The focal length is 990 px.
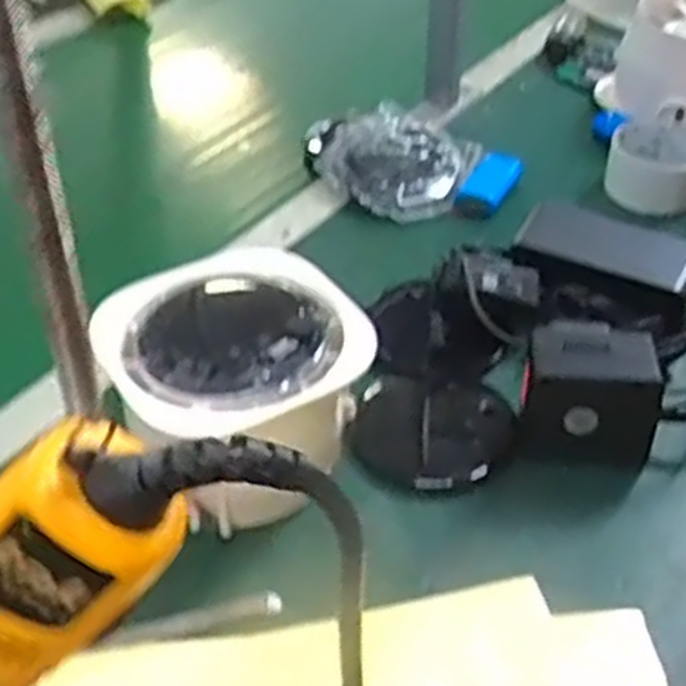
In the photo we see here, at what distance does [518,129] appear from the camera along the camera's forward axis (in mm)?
889

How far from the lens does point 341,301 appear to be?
1.879 ft

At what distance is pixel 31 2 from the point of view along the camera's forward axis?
1.139 meters

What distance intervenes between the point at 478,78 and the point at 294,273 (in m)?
0.540

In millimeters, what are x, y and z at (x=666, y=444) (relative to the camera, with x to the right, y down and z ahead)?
(202, 64, 613)

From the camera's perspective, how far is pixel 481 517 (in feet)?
1.915

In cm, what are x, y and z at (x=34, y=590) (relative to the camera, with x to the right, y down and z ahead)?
(-7.0, 5.6, 23.4)

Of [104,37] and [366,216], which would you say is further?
[104,37]

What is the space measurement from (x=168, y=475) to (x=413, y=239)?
1.971 ft

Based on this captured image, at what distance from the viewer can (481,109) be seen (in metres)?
0.921

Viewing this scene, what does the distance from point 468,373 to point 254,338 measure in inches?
7.06

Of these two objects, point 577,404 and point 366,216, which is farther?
point 366,216

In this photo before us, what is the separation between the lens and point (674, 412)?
0.602 meters

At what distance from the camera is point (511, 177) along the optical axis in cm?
84.3

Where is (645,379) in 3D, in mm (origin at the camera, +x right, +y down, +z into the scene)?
(172, 21, 557)

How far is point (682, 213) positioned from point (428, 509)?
38.0cm

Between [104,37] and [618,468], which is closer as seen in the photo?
[618,468]

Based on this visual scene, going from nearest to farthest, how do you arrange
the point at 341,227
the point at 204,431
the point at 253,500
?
the point at 204,431 → the point at 253,500 → the point at 341,227

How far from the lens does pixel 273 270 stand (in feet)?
1.954

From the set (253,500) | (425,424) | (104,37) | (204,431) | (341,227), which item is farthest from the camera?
(104,37)

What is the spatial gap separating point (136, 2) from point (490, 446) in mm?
738

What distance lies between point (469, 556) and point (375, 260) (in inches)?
11.55

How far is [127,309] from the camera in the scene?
58.6cm
